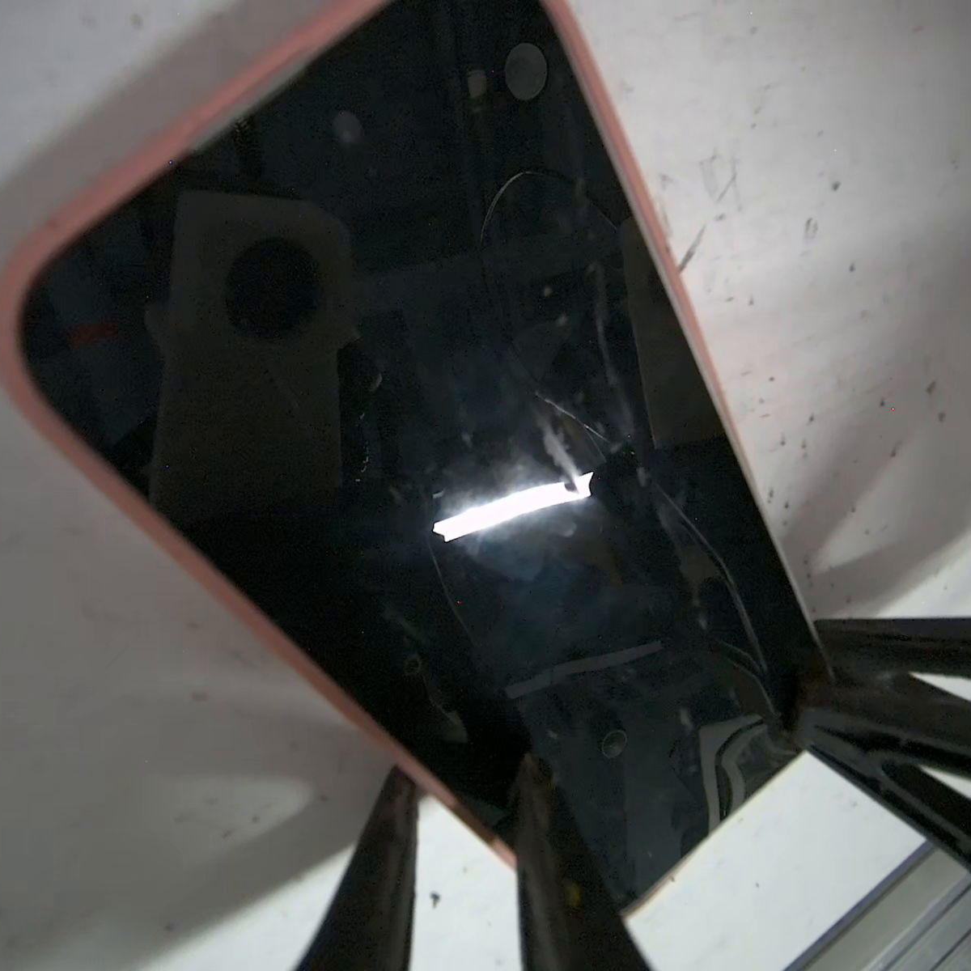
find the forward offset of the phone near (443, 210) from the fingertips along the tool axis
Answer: 1.6 centimeters
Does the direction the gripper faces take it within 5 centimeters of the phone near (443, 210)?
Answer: No
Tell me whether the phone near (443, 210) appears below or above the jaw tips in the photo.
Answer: Above
